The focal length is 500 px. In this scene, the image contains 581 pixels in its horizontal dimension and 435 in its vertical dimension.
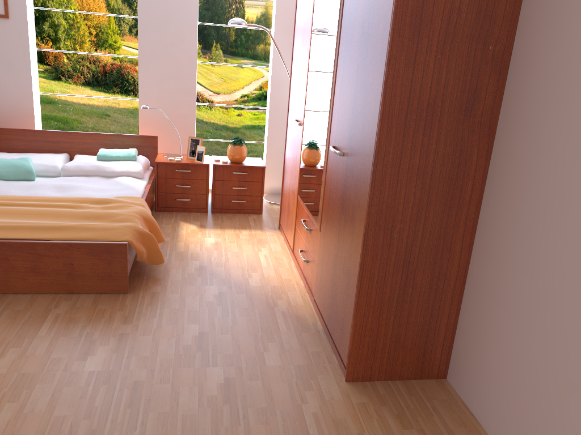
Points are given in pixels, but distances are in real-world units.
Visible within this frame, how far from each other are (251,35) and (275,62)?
195 centimetres

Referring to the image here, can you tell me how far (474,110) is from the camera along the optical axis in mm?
1867

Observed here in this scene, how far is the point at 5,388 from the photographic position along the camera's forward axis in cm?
194

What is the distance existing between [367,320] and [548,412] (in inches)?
28.4

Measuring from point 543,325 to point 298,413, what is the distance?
942 mm

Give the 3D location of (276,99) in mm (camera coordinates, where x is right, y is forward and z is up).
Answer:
(-137, 4766, 1121)

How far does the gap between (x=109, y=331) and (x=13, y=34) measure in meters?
3.15

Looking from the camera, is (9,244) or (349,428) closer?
(349,428)

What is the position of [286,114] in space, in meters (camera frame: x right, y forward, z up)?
(-0.04, 4.83, 0.99)

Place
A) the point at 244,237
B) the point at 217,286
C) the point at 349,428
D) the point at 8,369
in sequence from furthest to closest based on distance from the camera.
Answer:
the point at 244,237, the point at 217,286, the point at 8,369, the point at 349,428

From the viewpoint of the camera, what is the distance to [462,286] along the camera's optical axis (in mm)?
2097

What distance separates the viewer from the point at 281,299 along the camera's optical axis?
112 inches

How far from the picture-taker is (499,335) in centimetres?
185

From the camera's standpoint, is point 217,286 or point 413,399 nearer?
point 413,399

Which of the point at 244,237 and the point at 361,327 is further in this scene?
the point at 244,237

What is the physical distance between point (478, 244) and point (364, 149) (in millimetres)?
595

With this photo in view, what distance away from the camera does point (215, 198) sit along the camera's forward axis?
4.25 metres

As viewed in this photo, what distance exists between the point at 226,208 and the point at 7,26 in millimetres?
2380

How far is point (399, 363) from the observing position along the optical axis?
2167 millimetres

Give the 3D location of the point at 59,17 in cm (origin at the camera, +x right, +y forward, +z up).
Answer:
(-277, 603, 240)

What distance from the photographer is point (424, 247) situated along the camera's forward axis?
6.60ft

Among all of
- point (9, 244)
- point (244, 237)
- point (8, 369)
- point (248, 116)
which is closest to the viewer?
point (8, 369)

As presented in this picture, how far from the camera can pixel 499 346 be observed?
1857mm
